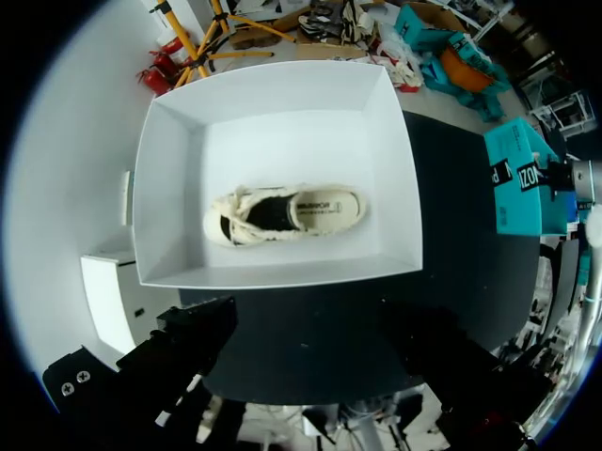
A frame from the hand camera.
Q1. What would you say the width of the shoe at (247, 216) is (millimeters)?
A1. 68 millimeters

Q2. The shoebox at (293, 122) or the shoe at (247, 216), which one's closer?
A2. The shoe

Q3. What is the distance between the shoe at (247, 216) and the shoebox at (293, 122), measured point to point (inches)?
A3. 8 inches

